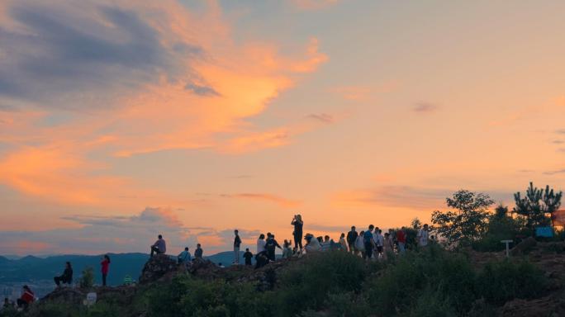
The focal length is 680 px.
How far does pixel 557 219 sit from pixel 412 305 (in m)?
41.6

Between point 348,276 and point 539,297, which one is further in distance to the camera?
point 348,276

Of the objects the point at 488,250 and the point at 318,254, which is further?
the point at 488,250

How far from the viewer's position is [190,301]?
33.0 meters

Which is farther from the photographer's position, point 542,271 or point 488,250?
point 488,250

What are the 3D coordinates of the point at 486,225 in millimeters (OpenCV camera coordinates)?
(17242, 5678, 57500)

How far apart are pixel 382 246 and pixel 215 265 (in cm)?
1133

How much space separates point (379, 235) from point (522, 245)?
7585 mm

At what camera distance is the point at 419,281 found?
87.2ft

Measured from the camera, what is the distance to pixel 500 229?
48656mm

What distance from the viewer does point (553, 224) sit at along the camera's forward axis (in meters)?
60.6

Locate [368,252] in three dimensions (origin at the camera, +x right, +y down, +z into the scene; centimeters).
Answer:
(441, 479, 3481)

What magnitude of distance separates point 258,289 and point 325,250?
3.93m

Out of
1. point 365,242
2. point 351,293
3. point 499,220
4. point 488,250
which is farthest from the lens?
point 499,220

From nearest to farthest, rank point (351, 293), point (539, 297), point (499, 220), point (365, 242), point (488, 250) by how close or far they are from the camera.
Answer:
point (539, 297), point (351, 293), point (365, 242), point (488, 250), point (499, 220)

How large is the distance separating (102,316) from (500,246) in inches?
942

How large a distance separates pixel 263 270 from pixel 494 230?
2091cm

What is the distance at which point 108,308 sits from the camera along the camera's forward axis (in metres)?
37.8

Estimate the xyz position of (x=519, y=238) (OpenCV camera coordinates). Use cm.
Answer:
(1536, 516, 4409)

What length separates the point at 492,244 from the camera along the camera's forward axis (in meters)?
42.4

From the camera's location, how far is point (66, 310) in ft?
126

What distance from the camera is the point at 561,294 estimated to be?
2334cm

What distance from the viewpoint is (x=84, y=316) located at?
3659 centimetres
